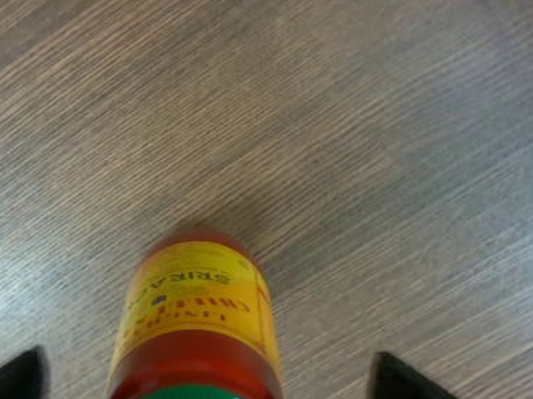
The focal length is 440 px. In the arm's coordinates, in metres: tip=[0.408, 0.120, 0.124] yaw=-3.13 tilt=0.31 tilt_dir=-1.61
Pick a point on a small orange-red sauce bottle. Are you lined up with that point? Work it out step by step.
Small orange-red sauce bottle: at (194, 376)
Going straight down, the gripper lands at: (206, 340)
Gap right in the image ≈ -0.002 m
Gap up in the image ≈ -0.006 m
Image right, in the arm's axes = (cos(yaw), sin(yaw)) = (cos(-3.13), sin(-3.13)) = (-1.000, -0.012)
Image up, in the arm's axes = (-sin(yaw), cos(yaw)) = (0.012, -1.000)
Move = gap right × image right + gap up × image up = -0.002 × (-1.000, -0.012) + (-0.006) × (0.012, -1.000) = (0.002, 0.006) m
New position = tip + move = (0.408, 0.120) + (0.002, 0.006) = (0.410, 0.126) m
Length of the move = √(0.002² + 0.006²) = 0.006 m
Lined up (within 0.02 m)? 0.006 < 0.02, so yes
